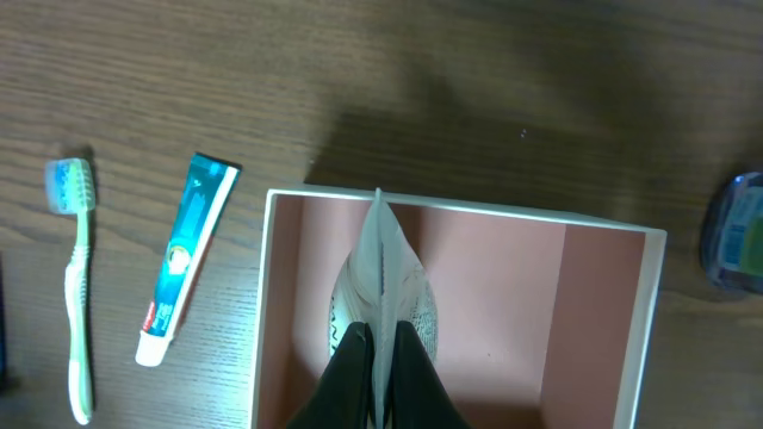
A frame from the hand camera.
Give the bottle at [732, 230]'s location relative to the fingertip point as (x, y, z) in centimetres; axes follow the camera with x right, y down, z forward.
(23.8, -2.3, 16.2)
